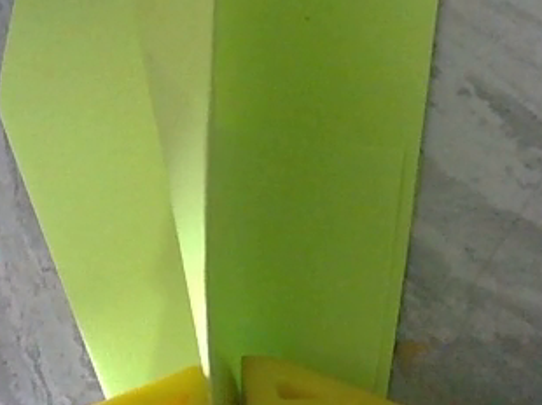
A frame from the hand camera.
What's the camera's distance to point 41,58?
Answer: 131 millimeters or so.
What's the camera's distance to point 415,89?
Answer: 92 millimeters or so.
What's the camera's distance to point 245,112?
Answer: 106 millimeters or so.
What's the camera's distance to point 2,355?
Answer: 135 millimeters or so.
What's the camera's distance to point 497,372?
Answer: 85 millimeters or so.
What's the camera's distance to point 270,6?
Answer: 104 millimeters or so.
